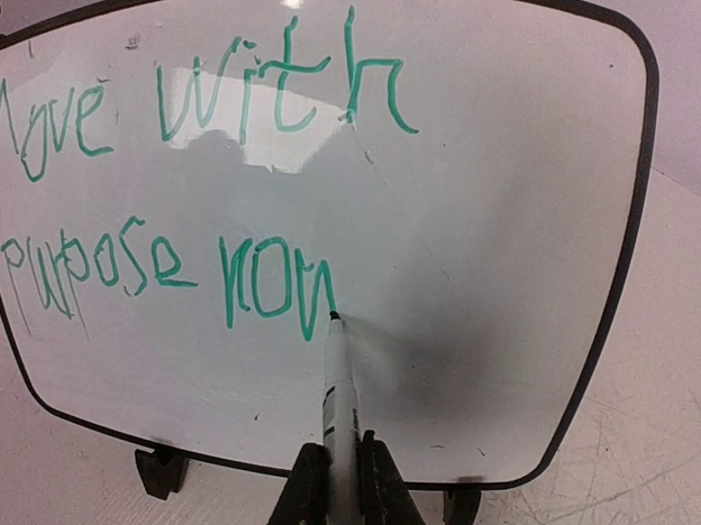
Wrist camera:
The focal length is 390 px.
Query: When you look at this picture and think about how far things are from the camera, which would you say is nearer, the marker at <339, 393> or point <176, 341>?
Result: Looking at the marker at <339, 393> and point <176, 341>, what sits nearer the lens is the marker at <339, 393>.
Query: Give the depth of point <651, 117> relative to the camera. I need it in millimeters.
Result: From the viewpoint of this photo, point <651, 117> is 98 mm away.
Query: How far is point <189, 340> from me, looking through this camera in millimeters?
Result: The distance between the lens and point <189, 340> is 143 mm.
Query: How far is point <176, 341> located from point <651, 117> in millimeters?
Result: Measured in 3D, the distance from point <176, 341> to point <651, 117> is 196 mm.
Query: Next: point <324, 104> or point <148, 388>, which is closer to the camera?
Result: Of point <324, 104> and point <148, 388>, the one in front from the camera's view is point <324, 104>.
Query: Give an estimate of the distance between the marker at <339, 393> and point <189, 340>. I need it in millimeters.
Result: From the marker at <339, 393> to point <189, 340> it is 75 mm.
